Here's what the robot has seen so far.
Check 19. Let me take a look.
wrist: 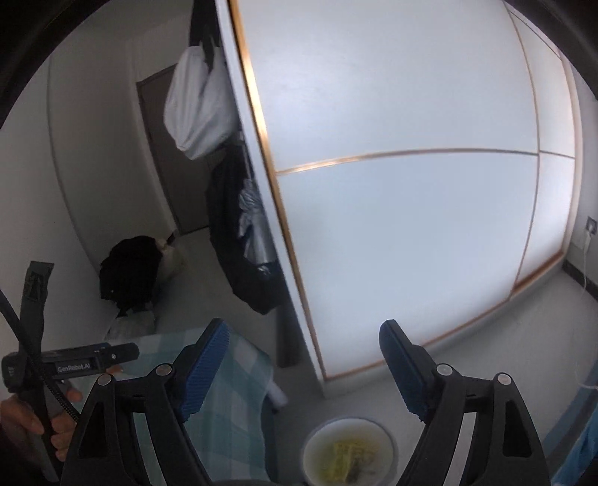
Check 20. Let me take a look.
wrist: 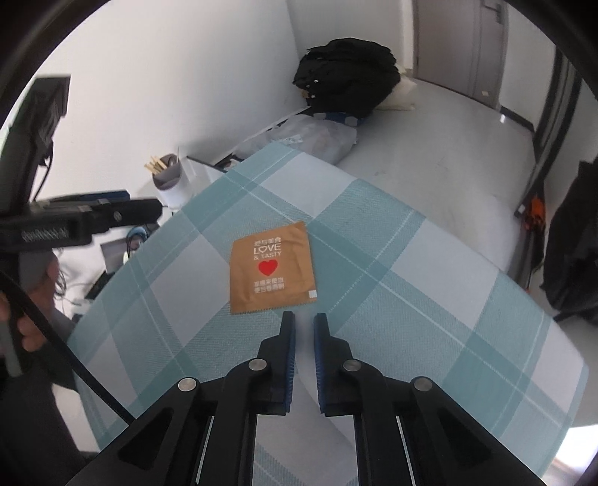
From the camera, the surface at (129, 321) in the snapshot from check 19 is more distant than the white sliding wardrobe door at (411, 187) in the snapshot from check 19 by 64.3 cm.
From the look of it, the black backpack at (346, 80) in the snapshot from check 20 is 68.1 cm from the camera.
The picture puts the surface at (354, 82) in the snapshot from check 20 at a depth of 69.1 cm.
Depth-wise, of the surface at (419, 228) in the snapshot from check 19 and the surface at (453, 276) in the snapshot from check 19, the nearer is the surface at (419, 228) in the snapshot from check 19.
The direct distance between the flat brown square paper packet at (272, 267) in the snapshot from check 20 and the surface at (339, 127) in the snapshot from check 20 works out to 89.5 cm.
